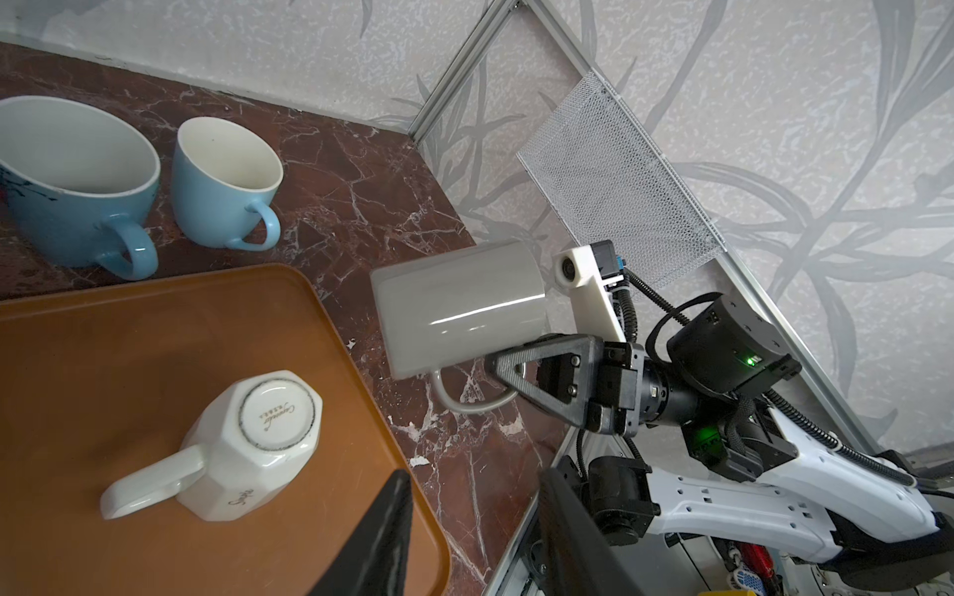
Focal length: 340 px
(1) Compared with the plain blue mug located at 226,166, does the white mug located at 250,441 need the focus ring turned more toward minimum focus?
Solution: yes
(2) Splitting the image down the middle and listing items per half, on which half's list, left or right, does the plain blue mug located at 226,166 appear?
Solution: left
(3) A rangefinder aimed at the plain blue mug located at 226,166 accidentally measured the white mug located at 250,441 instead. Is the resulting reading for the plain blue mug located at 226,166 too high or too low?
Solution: too low
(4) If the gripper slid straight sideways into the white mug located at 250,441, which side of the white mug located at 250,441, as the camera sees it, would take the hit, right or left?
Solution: right
